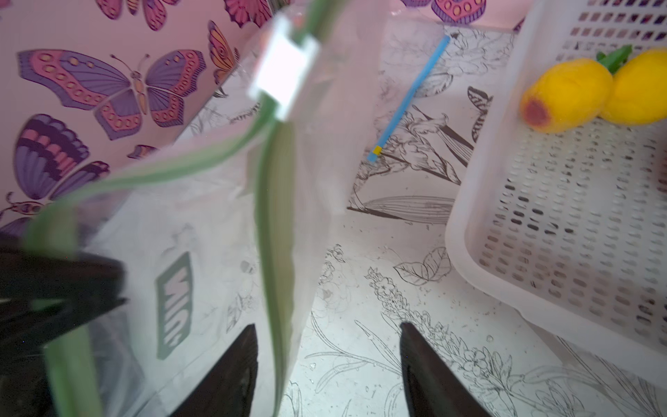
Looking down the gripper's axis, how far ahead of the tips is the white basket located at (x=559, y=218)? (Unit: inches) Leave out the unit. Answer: 6.6
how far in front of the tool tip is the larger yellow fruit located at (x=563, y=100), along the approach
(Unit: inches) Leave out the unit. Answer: 8.2
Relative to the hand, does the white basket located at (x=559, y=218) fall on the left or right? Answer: right
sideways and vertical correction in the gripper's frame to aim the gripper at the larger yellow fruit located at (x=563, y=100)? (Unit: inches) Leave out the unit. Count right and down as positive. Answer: +9.8, -2.7
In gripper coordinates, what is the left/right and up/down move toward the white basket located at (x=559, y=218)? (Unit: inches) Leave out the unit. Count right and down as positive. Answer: +10.2, +1.6
